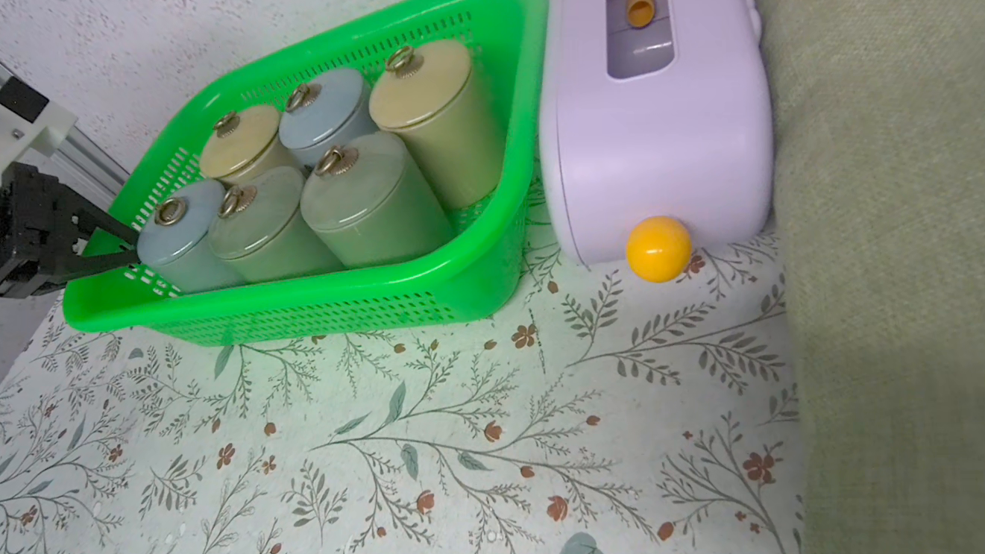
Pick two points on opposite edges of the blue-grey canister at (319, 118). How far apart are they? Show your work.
Actual size ~ 8.0 cm
Opposite edges: (280, 141), (368, 90)
Apparent size = sqrt((368 - 280)**2 + (141 - 90)**2) = 102 px
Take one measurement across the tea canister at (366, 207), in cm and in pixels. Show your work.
Actual size ~ 7.4 cm
Opposite edges: (318, 235), (422, 176)
Apparent size = sqrt((422 - 318)**2 + (235 - 176)**2) = 120 px
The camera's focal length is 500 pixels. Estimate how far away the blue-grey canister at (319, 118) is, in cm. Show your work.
Depth = focal length * actual size / apparent size = 500 * 8.0 / 102 = 39.2 cm
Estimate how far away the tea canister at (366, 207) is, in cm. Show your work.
Depth = focal length * actual size / apparent size = 500 * 7.4 / 120 = 30.8 cm
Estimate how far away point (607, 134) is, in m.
0.245
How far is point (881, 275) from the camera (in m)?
0.165
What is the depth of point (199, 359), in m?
0.445
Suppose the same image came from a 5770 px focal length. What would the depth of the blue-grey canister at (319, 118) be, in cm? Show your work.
Depth = focal length * actual size / apparent size = 5770 * 8.0 / 102 = 452.5 cm
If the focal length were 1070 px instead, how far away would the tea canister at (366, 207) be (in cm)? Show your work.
Depth = focal length * actual size / apparent size = 1070 * 7.4 / 120 = 66.0 cm
